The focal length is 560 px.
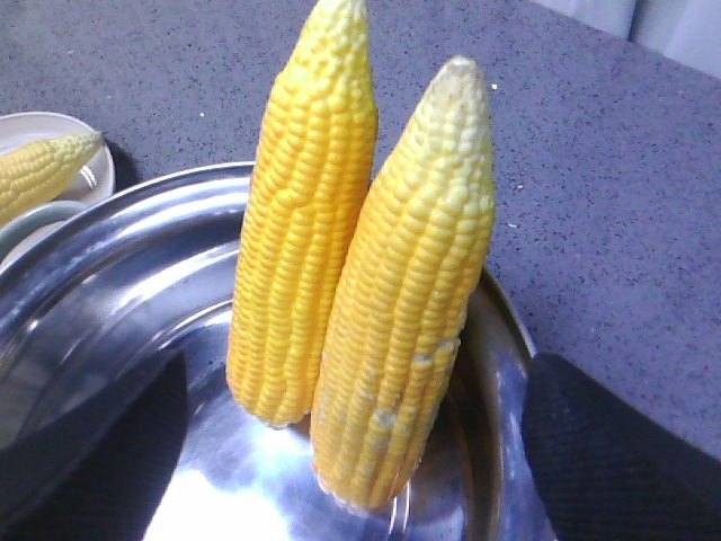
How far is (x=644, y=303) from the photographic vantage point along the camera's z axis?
0.347 meters

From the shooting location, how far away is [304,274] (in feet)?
0.694

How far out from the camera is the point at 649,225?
37.6cm

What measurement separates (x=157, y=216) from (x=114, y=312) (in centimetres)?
4.9

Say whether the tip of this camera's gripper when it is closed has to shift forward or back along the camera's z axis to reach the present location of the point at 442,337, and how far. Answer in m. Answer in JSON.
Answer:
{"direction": "forward", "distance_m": 0.064}

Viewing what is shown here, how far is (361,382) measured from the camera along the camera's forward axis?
196 millimetres

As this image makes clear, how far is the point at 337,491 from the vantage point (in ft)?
0.769

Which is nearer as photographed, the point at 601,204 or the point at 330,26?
the point at 330,26

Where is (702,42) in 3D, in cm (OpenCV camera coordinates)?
(25.0, -15.4, 41.3)

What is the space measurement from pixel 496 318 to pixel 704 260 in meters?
0.225

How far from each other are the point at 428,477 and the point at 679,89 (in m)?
0.363

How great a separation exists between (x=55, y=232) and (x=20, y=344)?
0.049 metres

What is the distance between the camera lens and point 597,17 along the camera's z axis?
1.513 feet

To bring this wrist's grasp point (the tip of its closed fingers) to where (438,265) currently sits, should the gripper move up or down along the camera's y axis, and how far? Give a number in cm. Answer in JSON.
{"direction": "up", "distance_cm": 2.6}

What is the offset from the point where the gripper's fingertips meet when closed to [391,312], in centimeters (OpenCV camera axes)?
(0.9, -1.1, 5.8)

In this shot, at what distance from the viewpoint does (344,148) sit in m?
0.189

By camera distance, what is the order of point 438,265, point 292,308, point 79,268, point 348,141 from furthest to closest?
point 79,268, point 292,308, point 348,141, point 438,265

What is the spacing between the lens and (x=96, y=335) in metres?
0.259

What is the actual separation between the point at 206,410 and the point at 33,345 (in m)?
0.092

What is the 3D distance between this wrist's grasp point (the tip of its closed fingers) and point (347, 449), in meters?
0.106

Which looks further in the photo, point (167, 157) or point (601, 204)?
point (167, 157)

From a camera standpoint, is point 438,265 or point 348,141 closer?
point 438,265

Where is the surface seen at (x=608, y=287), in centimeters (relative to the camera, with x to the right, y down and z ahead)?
(15.6, 2.2, 35.5)

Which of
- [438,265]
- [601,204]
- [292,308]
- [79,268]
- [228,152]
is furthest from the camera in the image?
[228,152]

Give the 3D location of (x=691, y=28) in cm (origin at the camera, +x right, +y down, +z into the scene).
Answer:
(24.1, -16.4, 41.3)

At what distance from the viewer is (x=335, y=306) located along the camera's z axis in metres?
0.203
